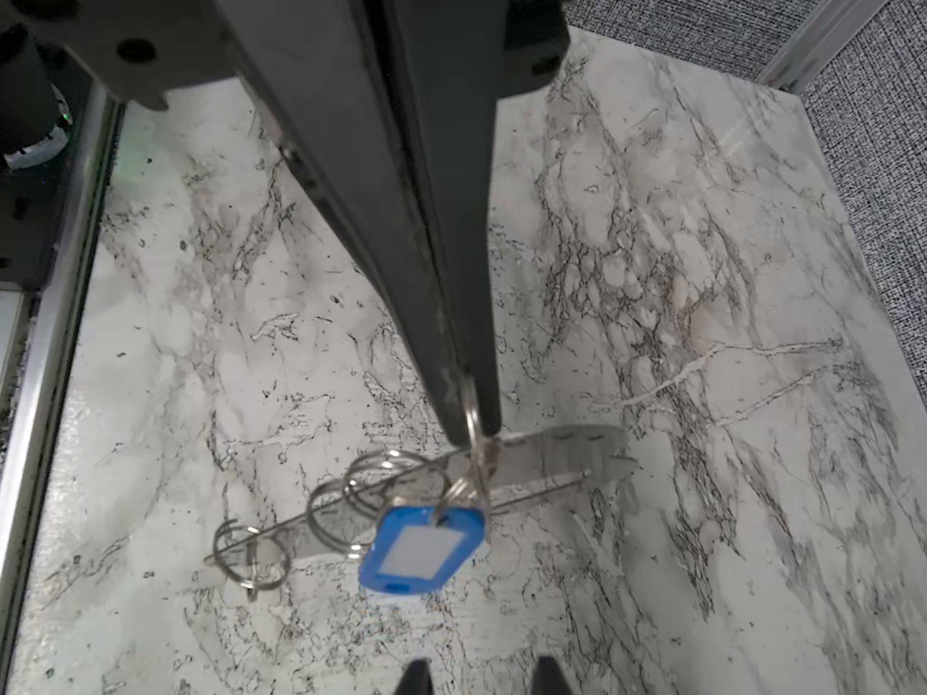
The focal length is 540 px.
Query: Which way should the black metal base plate seen at (6,223) slide to reach the nearer side edge of the photo, right or left?
[A] right
[B] left
Result: B
Query: When adding a border on one side to centre the black metal base plate seen at (6,223), which side is left without a border, left or right?
[A] right
[B] left
Result: A
